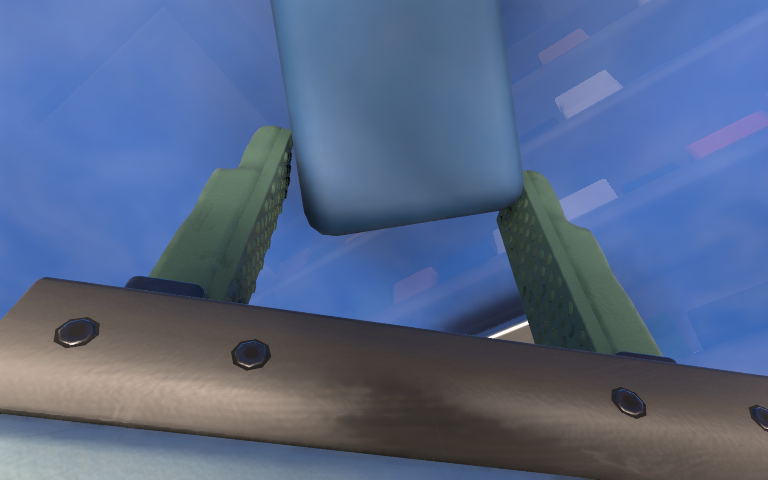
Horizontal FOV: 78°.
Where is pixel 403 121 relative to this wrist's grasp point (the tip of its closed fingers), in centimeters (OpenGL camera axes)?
(0.0, 1.2, 2.2)

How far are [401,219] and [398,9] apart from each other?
0.056 meters

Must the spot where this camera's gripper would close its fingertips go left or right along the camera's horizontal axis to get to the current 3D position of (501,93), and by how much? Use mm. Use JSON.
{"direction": "right", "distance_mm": 28}

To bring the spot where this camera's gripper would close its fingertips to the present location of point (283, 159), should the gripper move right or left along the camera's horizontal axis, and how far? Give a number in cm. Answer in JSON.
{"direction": "left", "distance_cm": 3.3}

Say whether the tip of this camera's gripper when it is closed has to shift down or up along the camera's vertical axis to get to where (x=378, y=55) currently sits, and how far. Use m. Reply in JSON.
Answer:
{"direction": "up", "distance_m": 0.029}

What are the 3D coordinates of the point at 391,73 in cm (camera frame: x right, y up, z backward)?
(0.2, 4.5, -12.8)

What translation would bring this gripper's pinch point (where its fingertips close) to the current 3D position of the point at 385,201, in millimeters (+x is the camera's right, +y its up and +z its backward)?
(-5, -10, 22)

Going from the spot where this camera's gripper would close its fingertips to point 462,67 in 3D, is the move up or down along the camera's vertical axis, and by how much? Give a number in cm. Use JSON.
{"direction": "up", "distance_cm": 2.7}

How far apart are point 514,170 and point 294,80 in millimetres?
65

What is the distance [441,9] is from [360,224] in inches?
2.46

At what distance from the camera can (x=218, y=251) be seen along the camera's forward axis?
0.092 meters

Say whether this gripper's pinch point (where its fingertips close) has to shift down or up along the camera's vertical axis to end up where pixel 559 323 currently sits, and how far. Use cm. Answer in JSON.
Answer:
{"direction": "down", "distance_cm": 3.8}

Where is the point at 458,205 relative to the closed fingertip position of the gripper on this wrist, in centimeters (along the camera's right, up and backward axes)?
(1.6, -1.0, 1.8)

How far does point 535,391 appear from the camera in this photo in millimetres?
63

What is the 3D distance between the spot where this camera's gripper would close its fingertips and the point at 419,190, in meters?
0.023

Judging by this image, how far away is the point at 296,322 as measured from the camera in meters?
0.065

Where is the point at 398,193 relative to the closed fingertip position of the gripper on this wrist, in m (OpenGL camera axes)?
(-0.001, -0.007, 0.022)

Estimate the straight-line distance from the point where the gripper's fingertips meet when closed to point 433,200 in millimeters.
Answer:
23

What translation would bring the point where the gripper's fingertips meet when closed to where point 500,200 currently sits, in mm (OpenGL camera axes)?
(28, -9, 16)

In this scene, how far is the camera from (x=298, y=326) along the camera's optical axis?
2.54 inches
